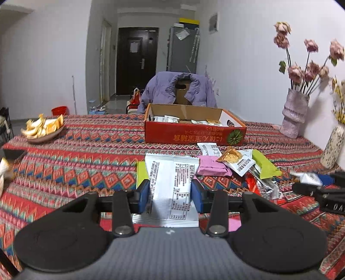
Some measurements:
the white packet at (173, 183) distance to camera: 0.14 m
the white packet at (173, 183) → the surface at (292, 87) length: 0.79 m
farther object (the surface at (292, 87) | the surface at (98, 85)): the surface at (98, 85)
